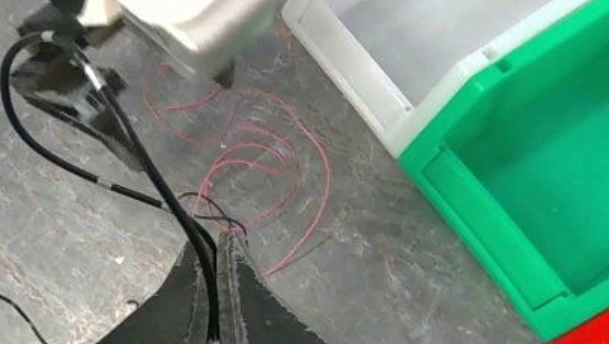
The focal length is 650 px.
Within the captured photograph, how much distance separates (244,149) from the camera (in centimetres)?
41.3

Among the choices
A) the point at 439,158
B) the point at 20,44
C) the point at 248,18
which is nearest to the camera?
the point at 248,18

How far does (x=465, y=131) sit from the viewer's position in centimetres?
36.8

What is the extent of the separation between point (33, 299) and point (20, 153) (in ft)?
0.333

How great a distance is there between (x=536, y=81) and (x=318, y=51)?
4.81 inches

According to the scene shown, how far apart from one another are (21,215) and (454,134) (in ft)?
0.896

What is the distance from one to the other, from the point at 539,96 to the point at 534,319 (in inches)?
5.22

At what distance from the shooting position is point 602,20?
0.344 meters

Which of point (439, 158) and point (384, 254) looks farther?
point (384, 254)

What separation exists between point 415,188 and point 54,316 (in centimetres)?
23.2

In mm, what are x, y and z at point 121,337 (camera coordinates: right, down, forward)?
(-25, 23, 86)

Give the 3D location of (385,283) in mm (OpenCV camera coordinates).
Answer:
(45, 64, 380)

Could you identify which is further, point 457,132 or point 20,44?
point 457,132

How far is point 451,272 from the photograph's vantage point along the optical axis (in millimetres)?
380

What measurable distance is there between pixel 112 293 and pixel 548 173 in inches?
10.50

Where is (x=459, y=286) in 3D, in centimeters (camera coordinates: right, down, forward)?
(8.5, 6.4, 37.7)

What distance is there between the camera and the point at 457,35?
16.88 inches

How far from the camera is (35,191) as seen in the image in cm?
41.2

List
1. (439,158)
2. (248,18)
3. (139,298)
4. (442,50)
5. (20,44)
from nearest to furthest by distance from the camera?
(248,18)
(20,44)
(439,158)
(139,298)
(442,50)

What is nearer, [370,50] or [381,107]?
[381,107]

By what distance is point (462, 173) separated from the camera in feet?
1.158

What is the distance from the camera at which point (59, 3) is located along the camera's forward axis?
26.6 centimetres

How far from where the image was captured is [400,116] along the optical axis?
37.0 centimetres
